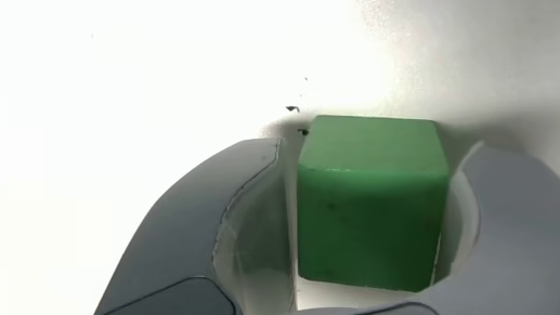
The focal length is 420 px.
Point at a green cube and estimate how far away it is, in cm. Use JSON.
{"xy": [372, 196], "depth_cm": 11.0}
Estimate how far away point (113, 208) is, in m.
0.185
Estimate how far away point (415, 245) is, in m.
0.113
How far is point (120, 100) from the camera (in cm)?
15.8
